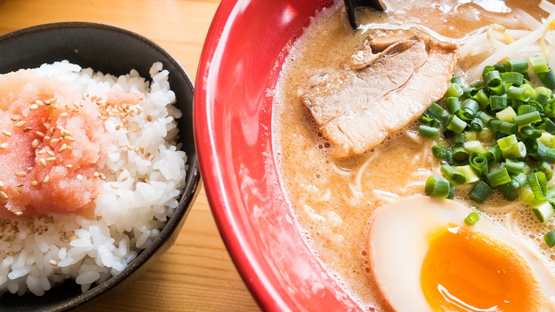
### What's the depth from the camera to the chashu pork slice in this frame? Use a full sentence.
In camera coordinates, the chashu pork slice has a depth of 8.3 inches.

